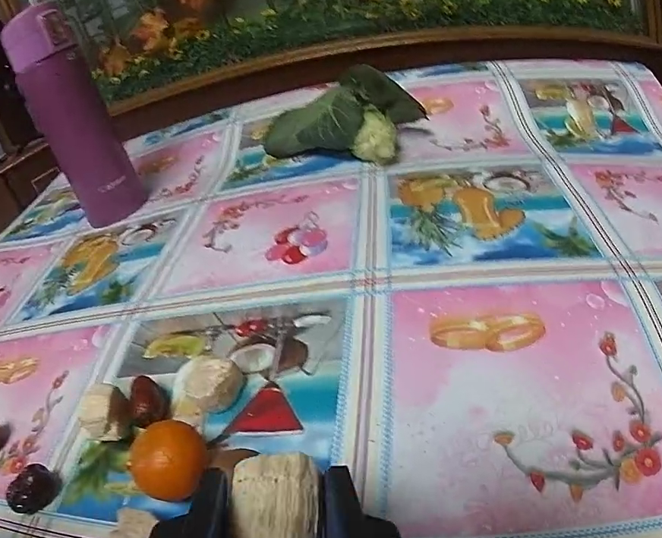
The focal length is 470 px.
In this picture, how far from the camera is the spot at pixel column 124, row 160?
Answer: 15.8 inches.
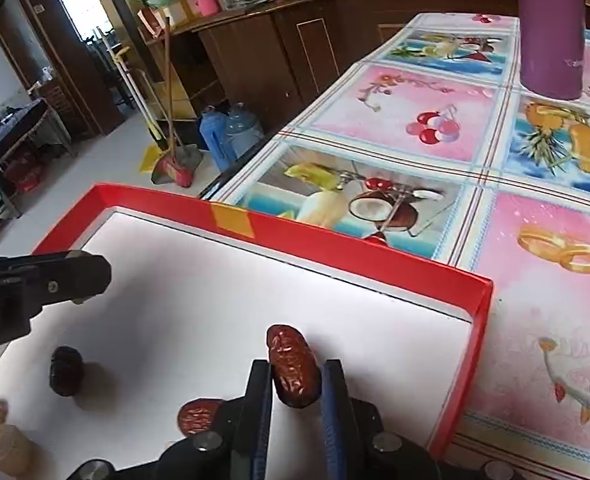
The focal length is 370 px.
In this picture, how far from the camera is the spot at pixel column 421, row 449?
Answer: 2.8 inches.
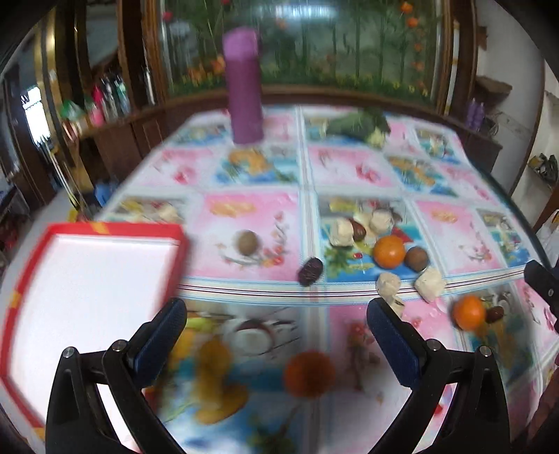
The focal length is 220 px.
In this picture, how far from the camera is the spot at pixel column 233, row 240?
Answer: 8.6 inches.
